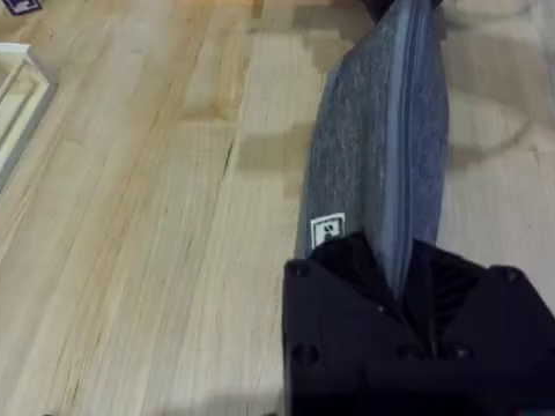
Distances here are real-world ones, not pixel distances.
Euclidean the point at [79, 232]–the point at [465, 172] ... 10.4 in
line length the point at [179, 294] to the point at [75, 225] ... 3.7 in
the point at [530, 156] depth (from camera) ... 11.2 in
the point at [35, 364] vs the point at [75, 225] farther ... the point at [75, 225]
